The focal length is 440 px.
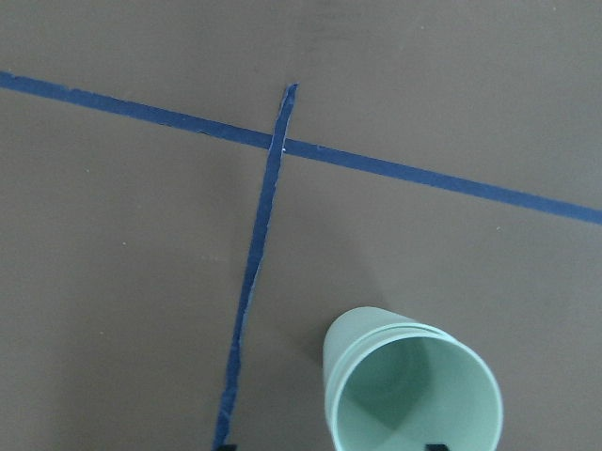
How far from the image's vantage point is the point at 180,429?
0.286 metres

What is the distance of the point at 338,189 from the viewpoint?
28.4 centimetres

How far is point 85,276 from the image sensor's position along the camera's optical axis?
0.905ft

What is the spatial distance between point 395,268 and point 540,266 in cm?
10.0

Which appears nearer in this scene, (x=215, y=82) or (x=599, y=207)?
(x=215, y=82)

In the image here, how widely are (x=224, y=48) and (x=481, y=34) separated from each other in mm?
166

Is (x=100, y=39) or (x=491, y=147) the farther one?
(x=491, y=147)

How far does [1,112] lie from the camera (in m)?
0.266

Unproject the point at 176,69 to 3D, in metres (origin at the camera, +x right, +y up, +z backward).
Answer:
(-0.078, 0.098, -0.272)

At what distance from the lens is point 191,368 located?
284 millimetres

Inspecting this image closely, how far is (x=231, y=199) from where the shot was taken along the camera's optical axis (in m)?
0.279

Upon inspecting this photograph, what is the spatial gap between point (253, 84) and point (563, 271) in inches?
9.57

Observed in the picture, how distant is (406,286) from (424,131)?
0.103 meters

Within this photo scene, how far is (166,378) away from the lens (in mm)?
284

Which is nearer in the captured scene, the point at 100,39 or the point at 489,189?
the point at 100,39

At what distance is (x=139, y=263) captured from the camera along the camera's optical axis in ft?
0.911

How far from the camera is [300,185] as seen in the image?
0.925 feet

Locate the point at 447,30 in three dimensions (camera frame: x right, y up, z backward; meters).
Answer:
(0.094, 0.127, -0.281)

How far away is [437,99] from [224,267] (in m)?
0.177

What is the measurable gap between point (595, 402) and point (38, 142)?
41.1 cm

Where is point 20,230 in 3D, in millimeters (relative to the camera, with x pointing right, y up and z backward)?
(-175, -2, -271)
